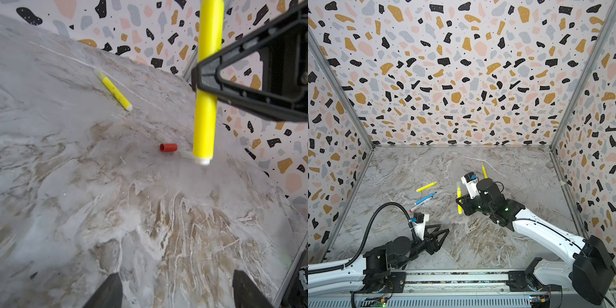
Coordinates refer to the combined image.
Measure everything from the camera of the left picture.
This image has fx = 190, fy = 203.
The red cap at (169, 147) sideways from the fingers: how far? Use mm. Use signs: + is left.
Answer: +17
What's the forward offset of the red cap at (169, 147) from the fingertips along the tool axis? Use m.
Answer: 0.323
